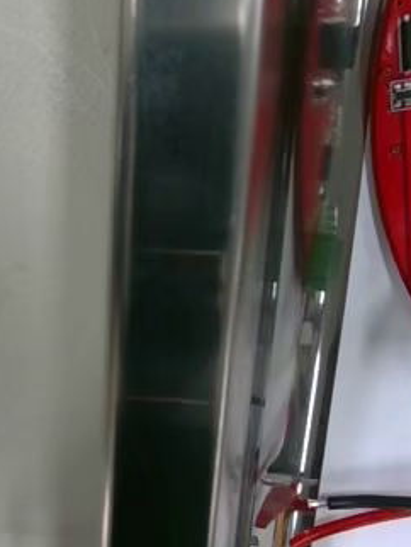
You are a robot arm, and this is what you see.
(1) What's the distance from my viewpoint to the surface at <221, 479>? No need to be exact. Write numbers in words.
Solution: Seven centimetres
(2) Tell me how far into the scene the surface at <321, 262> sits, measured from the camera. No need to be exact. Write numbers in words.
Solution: Nine centimetres
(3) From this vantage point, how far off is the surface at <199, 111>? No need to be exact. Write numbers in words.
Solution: Six centimetres
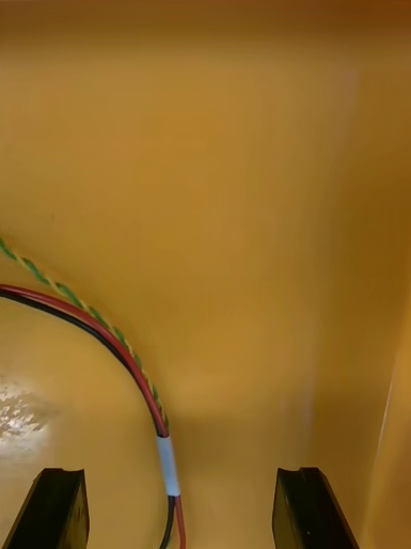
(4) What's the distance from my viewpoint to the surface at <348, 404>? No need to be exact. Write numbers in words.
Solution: Thirteen centimetres
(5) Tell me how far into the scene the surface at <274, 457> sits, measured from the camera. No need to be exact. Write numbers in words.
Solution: Fourteen centimetres
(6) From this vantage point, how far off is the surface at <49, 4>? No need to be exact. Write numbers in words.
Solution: Nine centimetres
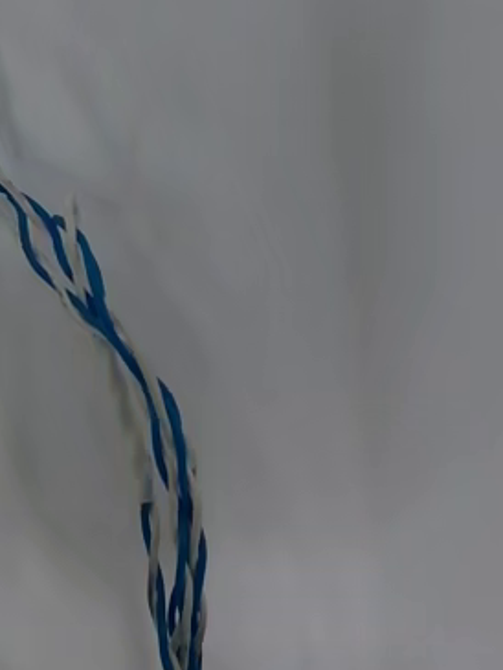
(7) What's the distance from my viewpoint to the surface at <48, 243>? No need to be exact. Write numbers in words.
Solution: Ten centimetres
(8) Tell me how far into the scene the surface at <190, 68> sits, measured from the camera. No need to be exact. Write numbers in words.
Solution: Ten centimetres
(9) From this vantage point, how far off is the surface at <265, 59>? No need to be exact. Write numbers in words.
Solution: Ten centimetres
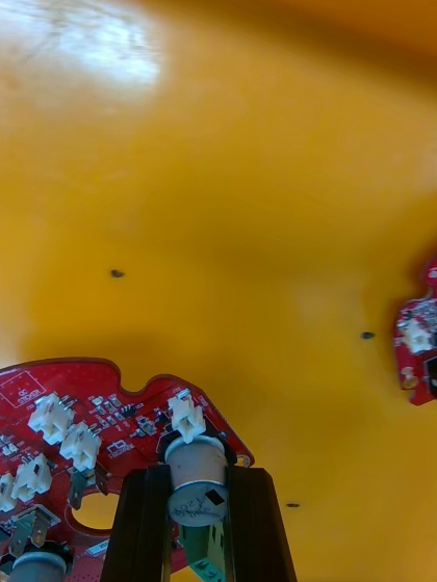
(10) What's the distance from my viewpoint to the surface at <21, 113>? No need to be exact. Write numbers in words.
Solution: Eleven centimetres
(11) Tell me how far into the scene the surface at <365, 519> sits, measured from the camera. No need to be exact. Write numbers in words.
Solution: Nineteen centimetres
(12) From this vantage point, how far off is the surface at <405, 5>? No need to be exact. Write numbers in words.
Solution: Twelve centimetres
